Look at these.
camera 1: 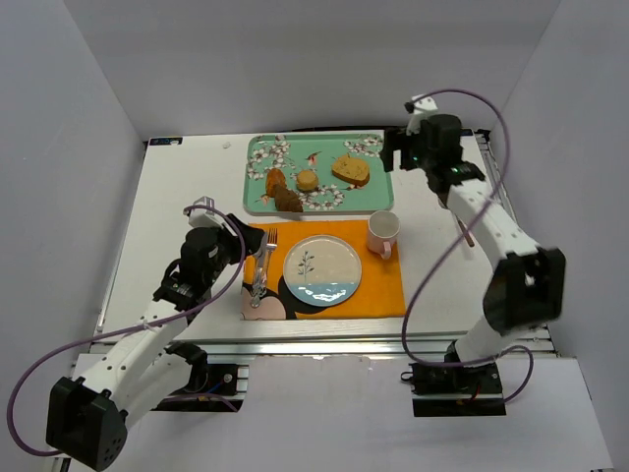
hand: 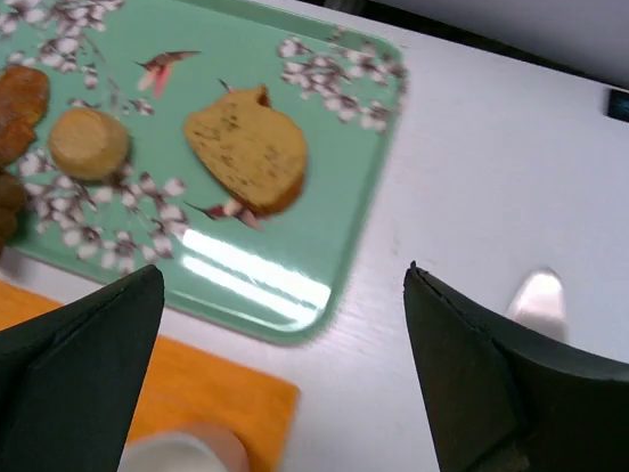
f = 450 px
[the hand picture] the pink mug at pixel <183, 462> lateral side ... Left
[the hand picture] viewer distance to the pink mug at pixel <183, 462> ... 24.7 centimetres
